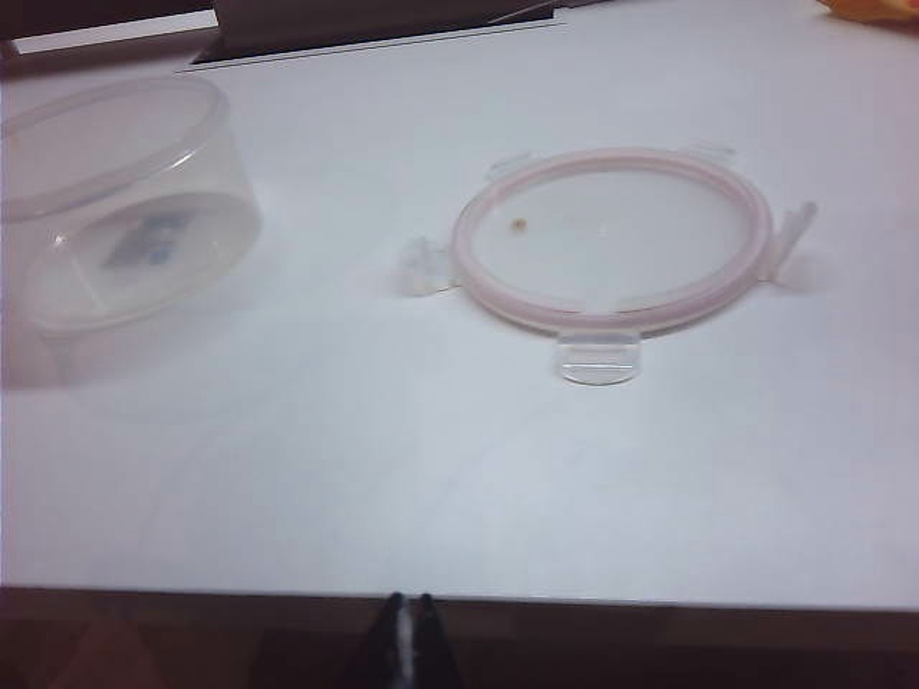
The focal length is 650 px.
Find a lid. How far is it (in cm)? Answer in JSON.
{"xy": [636, 240], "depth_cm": 32.1}
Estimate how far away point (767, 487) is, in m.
0.21
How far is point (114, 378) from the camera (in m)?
0.31
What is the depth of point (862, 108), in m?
0.39
